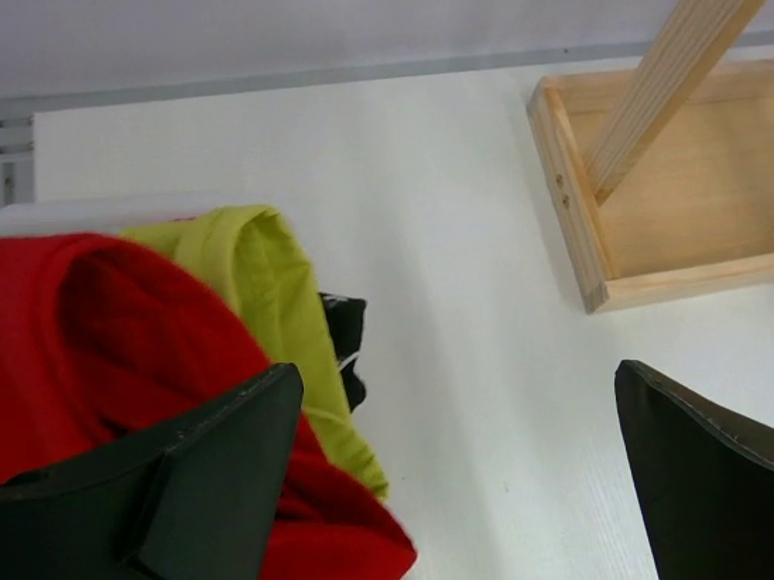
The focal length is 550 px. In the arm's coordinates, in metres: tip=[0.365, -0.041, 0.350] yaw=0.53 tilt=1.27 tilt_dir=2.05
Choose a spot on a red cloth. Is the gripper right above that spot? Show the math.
Red cloth: at (113, 340)
Spot straight below the gripper: (404, 482)
Error right in the image ~ -0.122 m
Error up in the image ~ 0.027 m
Image right, in the arm's axes = (cos(yaw), sin(yaw)) = (cos(0.53), sin(0.53)) = (0.863, 0.506)
Image up, in the arm's axes = (-sin(yaw), cos(yaw)) = (-0.506, 0.863)
Move = error right * image right + error up * image up = -0.122 * (0.863, 0.506) + 0.027 * (-0.506, 0.863) = (-0.119, -0.038) m
Target = tip + move = (0.365, -0.041) + (-0.119, -0.038) = (0.246, -0.079) m
Length of the move = sqrt((-0.119)**2 + (-0.038)**2) = 0.125 m
Lined up (within 0.02 m)? 0.125 >= 0.02, so no
